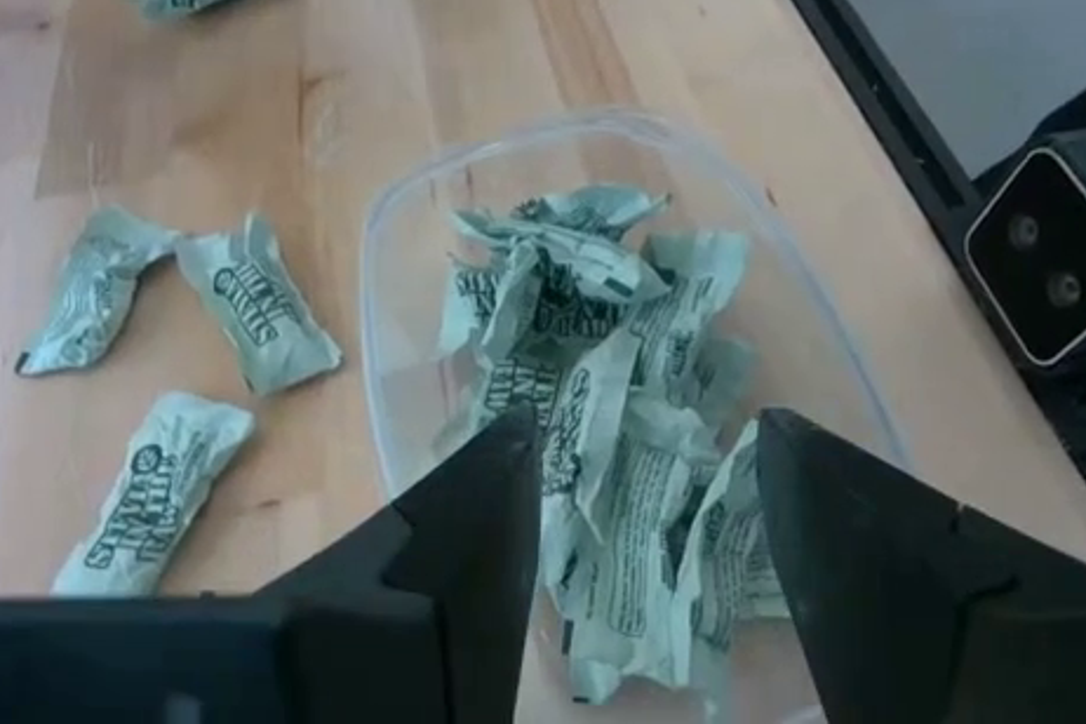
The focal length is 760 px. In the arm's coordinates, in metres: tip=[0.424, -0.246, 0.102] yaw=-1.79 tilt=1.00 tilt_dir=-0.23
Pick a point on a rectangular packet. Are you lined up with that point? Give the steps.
Rectangular packet: pixel (191, 433)
Going straight down, the gripper lands at: (629, 555)
Gap right in the image ~ -0.109 m
Gap up in the image ~ 0.040 m
Image right, in the arm's axes = (cos(yaw), sin(yaw)) = (cos(-1.79), sin(-1.79)) = (-0.217, -0.976)
Image up, in the arm's axes = (-sin(yaw), cos(yaw)) = (0.976, -0.217)
Move = gap right * image right + gap up * image up = -0.109 * (-0.217, -0.976) + 0.040 * (0.976, -0.217) = (0.063, 0.098) m
New position = tip + move = (0.424, -0.246) + (0.063, 0.098) = (0.487, -0.148) m
Length of the move = sqrt(0.063**2 + 0.098**2) = 0.117 m
Lined up (within 0.02 m)? 0.117 >= 0.02, so no
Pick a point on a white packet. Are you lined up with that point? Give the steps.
White packet: pixel (123, 243)
Going straight down, the gripper lands at: (629, 555)
Gap right in the image ~ -0.149 m
Gap up in the image ~ 0.104 m
Image right, in the arm's axes = (cos(yaw), sin(yaw)) = (cos(-1.79), sin(-1.79)) = (-0.217, -0.976)
Image up, in the arm's axes = (-sin(yaw), cos(yaw)) = (0.976, -0.217)
Move = gap right * image right + gap up * image up = -0.149 * (-0.217, -0.976) + 0.104 * (0.976, -0.217) = (0.134, 0.123) m
New position = tip + move = (0.424, -0.246) + (0.134, 0.123) = (0.558, -0.123) m
Length of the move = sqrt(0.134**2 + 0.123**2) = 0.182 m
Lined up (within 0.02 m)? 0.182 >= 0.02, so no
